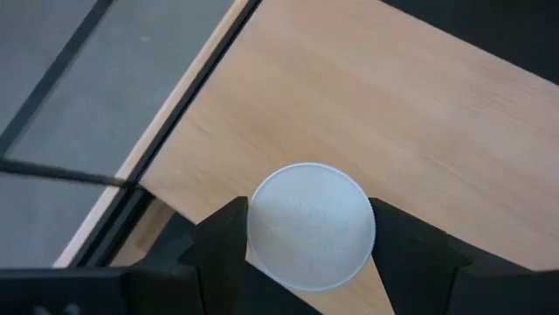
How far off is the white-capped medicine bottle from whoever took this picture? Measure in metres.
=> Around 0.095 m.
